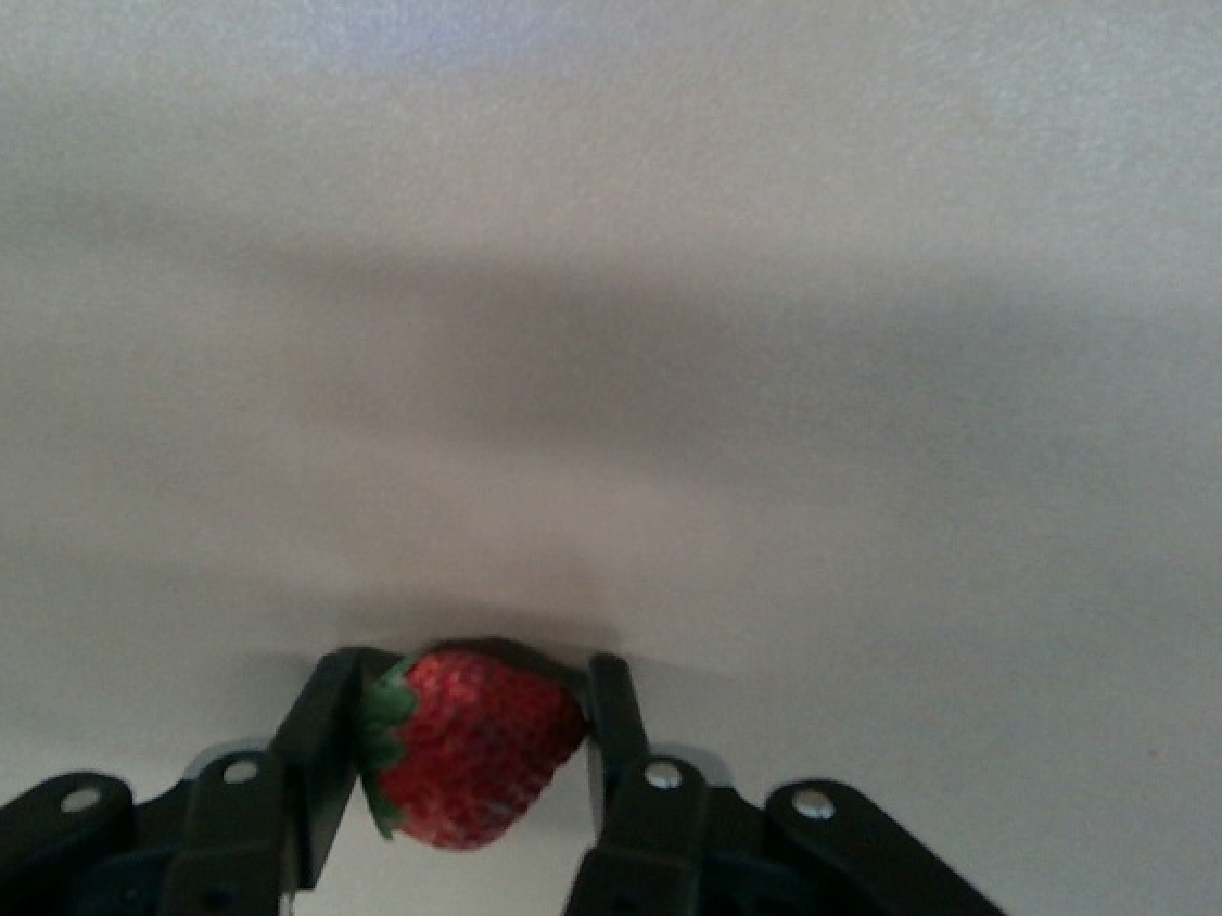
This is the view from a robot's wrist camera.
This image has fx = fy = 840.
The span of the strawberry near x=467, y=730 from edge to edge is 3.8 centimetres.
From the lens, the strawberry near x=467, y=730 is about 13.5 centimetres away.
